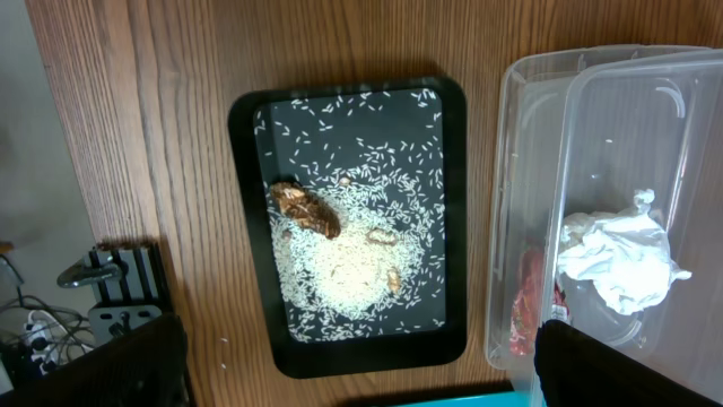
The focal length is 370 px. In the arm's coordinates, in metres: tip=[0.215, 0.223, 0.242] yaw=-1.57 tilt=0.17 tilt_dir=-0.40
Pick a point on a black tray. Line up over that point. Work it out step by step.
Black tray: at (423, 348)
Spot straight below the gripper: (344, 161)
Offset right in the picture ≈ 0.084 m
Offset up in the picture ≈ -0.203 m
Picture right, in the arm's axes = (cos(yaw), sin(yaw)) = (cos(-1.57), sin(-1.57)) = (0.001, -1.000)
Picture up, in the arm's axes = (-sin(yaw), cos(yaw)) = (1.000, 0.001)
Move = offset right * picture right + offset up * picture up = 0.084 * (0.001, -1.000) + (-0.203) * (1.000, 0.001) = (-0.203, -0.084) m
Goal = tip + move = (0.215, 0.223) + (-0.203, -0.084) = (0.012, 0.139) m
Length of the move = sqrt((-0.203)^2 + (-0.084)^2) = 0.220 m
Lined up before moving (within 0.02 m)? 0.220 >= 0.02, so no
